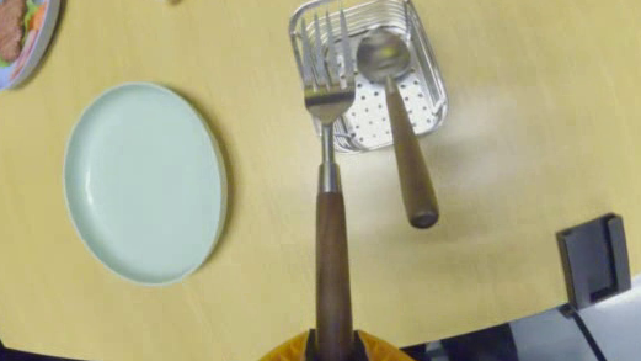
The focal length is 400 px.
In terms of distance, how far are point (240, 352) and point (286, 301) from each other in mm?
92

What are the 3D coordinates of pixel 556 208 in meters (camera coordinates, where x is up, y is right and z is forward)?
(-0.027, 0.181, 0.267)

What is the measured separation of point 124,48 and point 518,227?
42.8 centimetres

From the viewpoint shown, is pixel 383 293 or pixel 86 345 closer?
pixel 383 293

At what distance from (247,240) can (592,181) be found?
294mm

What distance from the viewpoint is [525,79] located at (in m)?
0.27

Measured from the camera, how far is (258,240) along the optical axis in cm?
34.0

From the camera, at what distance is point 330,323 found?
129 millimetres

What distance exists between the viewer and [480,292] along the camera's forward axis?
0.29m

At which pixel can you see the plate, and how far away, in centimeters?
(145, 184), 36.2 centimeters

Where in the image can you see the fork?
(329, 205)

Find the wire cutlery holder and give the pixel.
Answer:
(414, 30)

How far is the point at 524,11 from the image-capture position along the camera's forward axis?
261 millimetres

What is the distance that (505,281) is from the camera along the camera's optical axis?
11.18 inches

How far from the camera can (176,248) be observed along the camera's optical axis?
358 millimetres

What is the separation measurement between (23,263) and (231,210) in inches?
15.50

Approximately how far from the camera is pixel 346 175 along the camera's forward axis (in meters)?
0.31

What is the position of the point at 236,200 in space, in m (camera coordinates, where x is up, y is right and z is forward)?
(-0.020, -0.073, 0.342)

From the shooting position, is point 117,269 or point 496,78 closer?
point 496,78

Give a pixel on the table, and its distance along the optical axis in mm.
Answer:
(537, 155), 269 mm

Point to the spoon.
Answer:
(398, 118)

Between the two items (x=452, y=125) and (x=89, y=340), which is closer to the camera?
(x=452, y=125)
